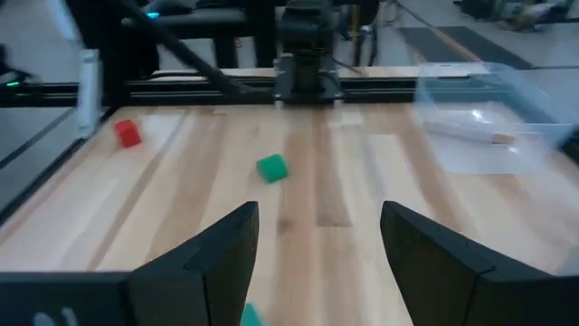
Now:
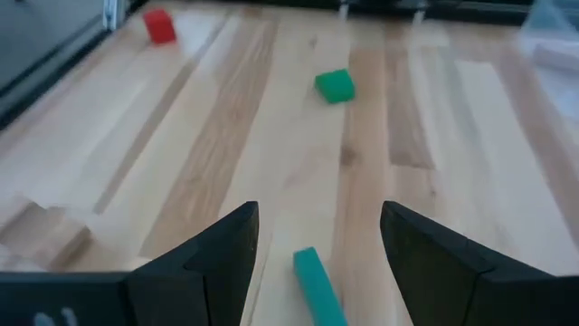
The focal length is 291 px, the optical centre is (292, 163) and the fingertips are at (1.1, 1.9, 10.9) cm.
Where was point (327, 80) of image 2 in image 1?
[265, 163]
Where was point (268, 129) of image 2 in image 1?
[219, 209]
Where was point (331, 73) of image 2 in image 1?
[268, 158]
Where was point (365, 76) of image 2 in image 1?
[297, 155]
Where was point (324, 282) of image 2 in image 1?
out of view
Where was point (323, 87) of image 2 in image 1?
[262, 169]
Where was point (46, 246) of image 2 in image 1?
out of view
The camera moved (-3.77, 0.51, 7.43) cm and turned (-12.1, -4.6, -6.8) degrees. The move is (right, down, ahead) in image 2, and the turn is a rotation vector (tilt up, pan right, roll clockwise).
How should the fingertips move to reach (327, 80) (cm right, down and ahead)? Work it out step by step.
In image 1: (265, 163)
Lens distortion: small
Corrected for the turn = (265, 163) rotated by (12.1, 4.6, 6.8) degrees = (292, 99)
Disparity in x = 292 - 327 = -35 px
Pixels from centre = 292 - 292 = 0 px
Depth = (focal length * move right - pixels from centre * move ahead) / disparity = (291 * (-3.77) - 0 * 7.43) / (-35) = (-1097.07 - 0) / (-35) = -1097.07 / (-35) = 31.3 cm
Right of the camera = (x - centre x) * depth / focal length = (327 - 292) * 31.3 / 291 = 3.8 cm
Down from the camera = (y - centre y) * depth / focal length = (80 - 163) * 31.3 / 291 = -8.9 cm
From the fingertips = (right, down, depth) - fingertips = (3.8, -8.9, 31.3) - (1.1, 1.9, 10.9) = (2.7, -10.8, 20.4) cm
Between the fingers? no
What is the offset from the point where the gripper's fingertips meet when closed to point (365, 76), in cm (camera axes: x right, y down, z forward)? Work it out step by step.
In image 1: (297, 155)
Lens distortion: small
Corrected for the turn = (297, 155) rotated by (12.1, 4.6, 6.8) degrees = (326, 94)
Disparity in x = 326 - 365 = -39 px
Pixels from centre = 326 - 292 = 34 px
Depth = (focal length * move right - pixels from centre * move ahead) / disparity = (291 * (-3.77) - 34 * 7.43) / (-39) = (-1097.07 - 252.62) / (-39) = -1349.69 / (-39) = 34.6 cm
Right of the camera = (x - centre x) * depth / focal length = (365 - 292) * 34.6 / 291 = 8.7 cm
Down from the camera = (y - centre y) * depth / focal length = (76 - 163) * 34.6 / 291 = -10.3 cm
From the fingertips = (right, down, depth) - fingertips = (8.7, -10.3, 34.6) - (1.1, 1.9, 10.9) = (7.6, -12.2, 23.7) cm
Between the fingers? no
